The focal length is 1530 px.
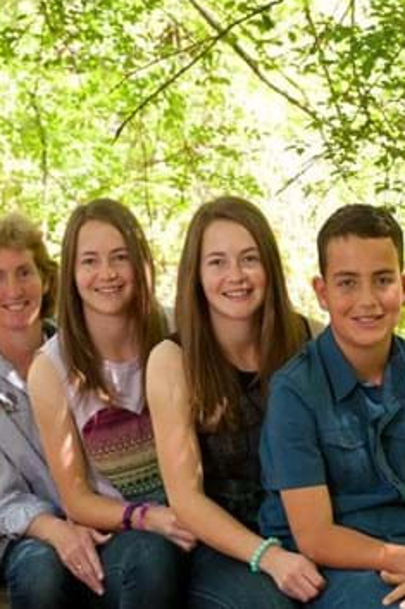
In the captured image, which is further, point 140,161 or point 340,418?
point 140,161

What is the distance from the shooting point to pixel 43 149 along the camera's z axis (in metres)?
9.68

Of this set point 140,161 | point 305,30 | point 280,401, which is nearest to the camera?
point 280,401

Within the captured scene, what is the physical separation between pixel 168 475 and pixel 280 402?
1.32 ft

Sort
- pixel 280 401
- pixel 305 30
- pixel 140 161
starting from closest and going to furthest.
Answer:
pixel 280 401, pixel 305 30, pixel 140 161

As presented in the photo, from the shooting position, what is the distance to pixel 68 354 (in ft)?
14.6

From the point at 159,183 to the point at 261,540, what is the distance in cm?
708

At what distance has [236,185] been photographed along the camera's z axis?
32.3 feet

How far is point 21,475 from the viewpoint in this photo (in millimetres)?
4781

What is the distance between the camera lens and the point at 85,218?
4.47m

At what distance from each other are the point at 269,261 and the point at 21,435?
3.53ft

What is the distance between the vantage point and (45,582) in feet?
14.5

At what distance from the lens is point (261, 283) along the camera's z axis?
422cm

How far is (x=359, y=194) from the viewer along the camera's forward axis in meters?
9.15

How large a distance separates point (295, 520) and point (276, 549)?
0.41 ft

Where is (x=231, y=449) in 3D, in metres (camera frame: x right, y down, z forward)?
(0.08, 0.41, 4.31)

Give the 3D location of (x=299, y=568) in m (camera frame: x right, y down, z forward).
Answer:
(0.25, 0.68, 3.95)

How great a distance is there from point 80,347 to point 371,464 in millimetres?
950

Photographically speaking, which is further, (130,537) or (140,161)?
(140,161)

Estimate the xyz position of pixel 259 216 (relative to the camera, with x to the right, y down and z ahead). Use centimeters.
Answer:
(16, -24, 428)

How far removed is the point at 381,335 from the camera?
4.03 meters

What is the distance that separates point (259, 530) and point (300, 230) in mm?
8238

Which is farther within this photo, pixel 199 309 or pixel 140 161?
pixel 140 161
